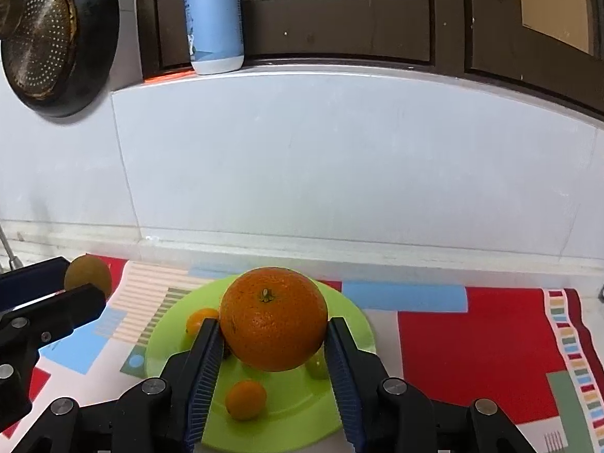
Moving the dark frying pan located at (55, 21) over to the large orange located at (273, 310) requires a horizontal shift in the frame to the right.
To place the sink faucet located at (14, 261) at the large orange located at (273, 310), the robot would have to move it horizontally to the right in the image.
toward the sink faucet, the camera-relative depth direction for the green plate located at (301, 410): farther
